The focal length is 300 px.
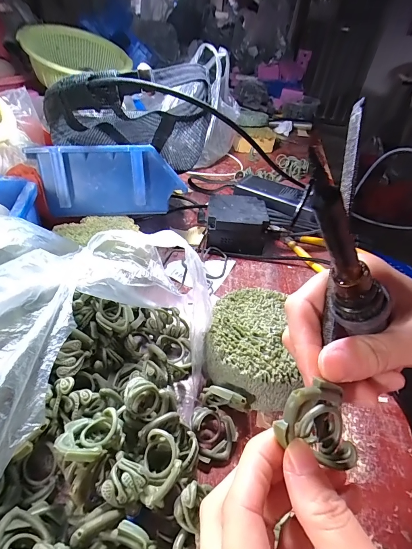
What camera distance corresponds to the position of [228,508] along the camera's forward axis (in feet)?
0.363

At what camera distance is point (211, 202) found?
16.36 inches

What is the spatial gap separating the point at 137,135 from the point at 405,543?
0.416 m

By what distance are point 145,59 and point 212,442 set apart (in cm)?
88.9

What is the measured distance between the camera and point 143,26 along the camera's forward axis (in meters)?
0.941

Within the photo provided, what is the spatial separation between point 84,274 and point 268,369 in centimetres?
15.8

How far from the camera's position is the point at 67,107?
283 mm

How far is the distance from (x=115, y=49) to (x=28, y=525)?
784mm

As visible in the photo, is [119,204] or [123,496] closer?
[123,496]

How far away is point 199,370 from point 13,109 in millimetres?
415

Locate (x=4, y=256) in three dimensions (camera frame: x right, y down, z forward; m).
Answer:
(-0.138, -0.012, 0.207)

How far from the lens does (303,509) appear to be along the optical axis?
109 millimetres

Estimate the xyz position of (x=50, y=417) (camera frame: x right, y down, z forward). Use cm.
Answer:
(-10.1, 9.3, 19.8)

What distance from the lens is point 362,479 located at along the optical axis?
0.218 meters

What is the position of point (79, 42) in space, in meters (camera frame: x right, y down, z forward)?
(-0.266, -0.486, 0.637)

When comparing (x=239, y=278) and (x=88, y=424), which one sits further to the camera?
(x=239, y=278)

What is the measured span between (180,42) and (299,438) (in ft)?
3.979

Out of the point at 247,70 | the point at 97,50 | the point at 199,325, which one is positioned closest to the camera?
the point at 199,325

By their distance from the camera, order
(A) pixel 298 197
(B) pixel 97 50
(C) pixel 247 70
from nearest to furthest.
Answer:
(A) pixel 298 197, (B) pixel 97 50, (C) pixel 247 70

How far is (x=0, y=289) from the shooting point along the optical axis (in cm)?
16.9

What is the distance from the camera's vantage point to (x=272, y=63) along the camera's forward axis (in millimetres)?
1022

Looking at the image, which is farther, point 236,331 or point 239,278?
point 239,278

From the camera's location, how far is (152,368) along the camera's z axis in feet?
0.769
